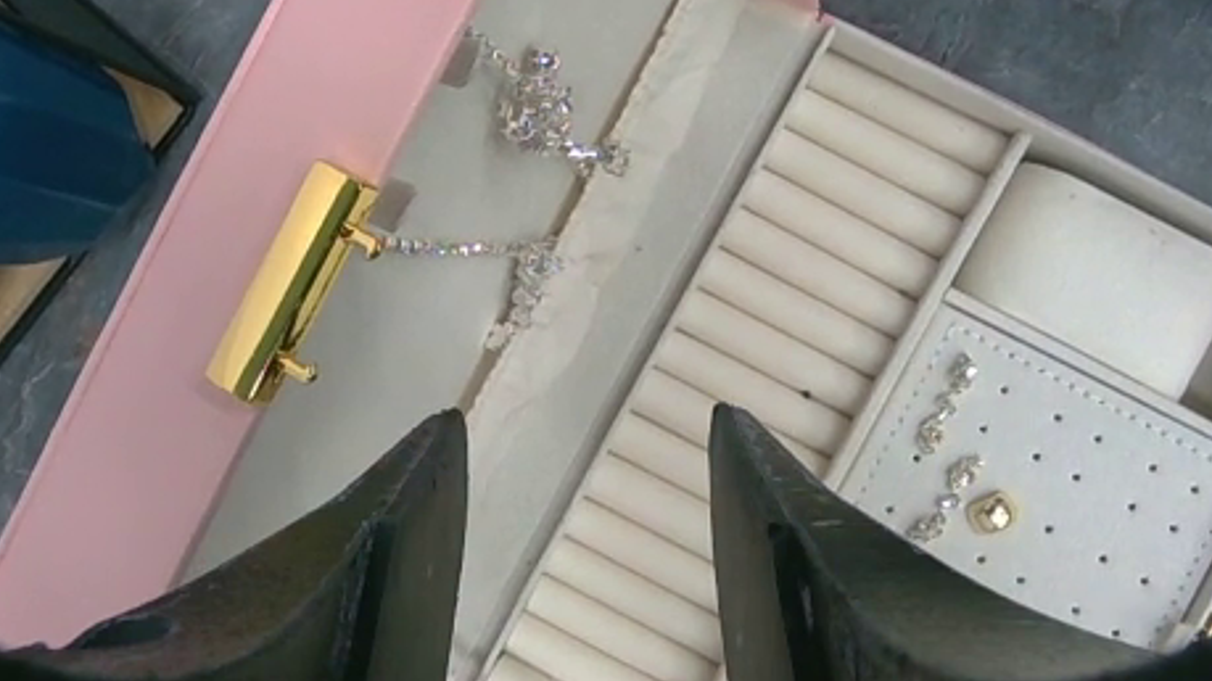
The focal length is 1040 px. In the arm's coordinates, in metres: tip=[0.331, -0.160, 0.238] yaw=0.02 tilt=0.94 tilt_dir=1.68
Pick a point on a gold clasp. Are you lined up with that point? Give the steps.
Gold clasp: at (254, 355)
Spot straight below the gripper: (657, 397)
Error right in the picture: about -0.038 m
Error up in the picture: about 0.012 m
Picture right, in the arm's axes = (cos(yaw), sin(yaw)) = (cos(0.02), sin(0.02)) = (1.000, 0.020)
Picture up, in the arm's axes = (-sin(yaw), cos(yaw)) = (-0.020, 1.000)
Move = error right * picture right + error up * picture up = -0.038 * (1.000, 0.020) + 0.012 * (-0.020, 1.000) = (-0.038, 0.011) m
Target = tip + move = (0.331, -0.160) + (-0.038, 0.011) = (0.293, -0.149) m
Length of the move = sqrt((-0.038)^2 + 0.011^2) = 0.040 m
Lined up (within 0.02 m)? 0.040 >= 0.02, so no
